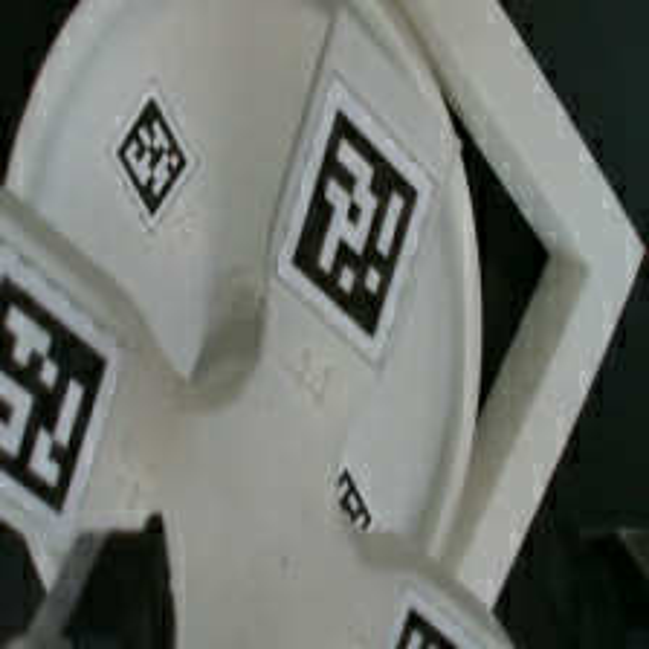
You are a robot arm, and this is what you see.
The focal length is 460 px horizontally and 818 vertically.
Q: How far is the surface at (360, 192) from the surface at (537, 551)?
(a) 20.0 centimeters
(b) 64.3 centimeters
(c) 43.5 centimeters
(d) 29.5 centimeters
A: a
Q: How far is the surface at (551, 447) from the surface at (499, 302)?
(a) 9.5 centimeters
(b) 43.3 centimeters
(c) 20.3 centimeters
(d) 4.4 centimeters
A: d
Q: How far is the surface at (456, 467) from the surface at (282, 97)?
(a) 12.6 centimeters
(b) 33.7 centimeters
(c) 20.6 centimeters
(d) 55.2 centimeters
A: a
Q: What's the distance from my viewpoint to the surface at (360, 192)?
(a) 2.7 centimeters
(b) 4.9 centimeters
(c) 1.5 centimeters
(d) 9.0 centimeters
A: d
